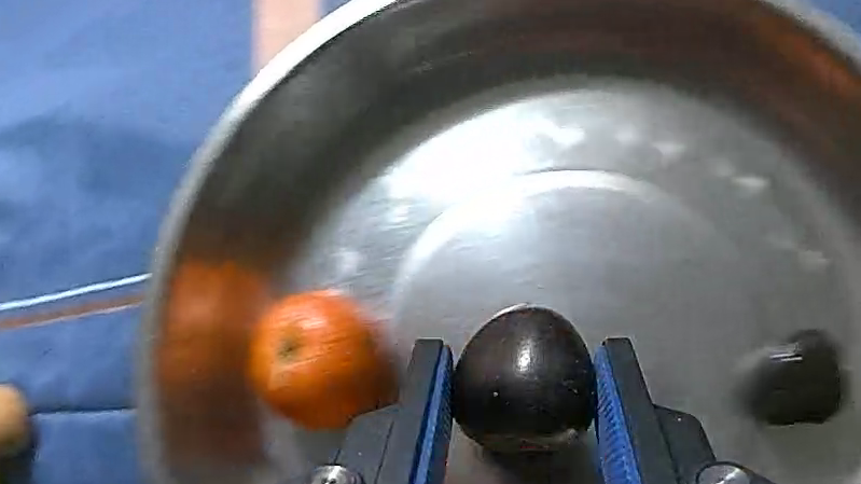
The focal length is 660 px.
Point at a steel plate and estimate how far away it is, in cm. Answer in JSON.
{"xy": [647, 146], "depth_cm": 19.3}
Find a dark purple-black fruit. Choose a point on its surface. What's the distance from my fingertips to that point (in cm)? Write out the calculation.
Where the fingertips would meet: pixel (521, 371), depth ≈ 12.9 cm
Dark purple-black fruit: pixel (527, 374), depth ≈ 11.4 cm
Ahead = object depth − fingertip depth = 11.4 − 12.9 = -1.5 cm
Right of the fingertips ≈ 0.1 cm
Down from the fingertips ≈ -0.4 cm
Total distance = √(ahead² + right² + down²) = √((-1.5)² + 0.1² + (-0.4)²) = 1.6 cm
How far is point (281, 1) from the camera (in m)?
0.224
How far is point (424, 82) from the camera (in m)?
0.198
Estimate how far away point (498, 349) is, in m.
0.118
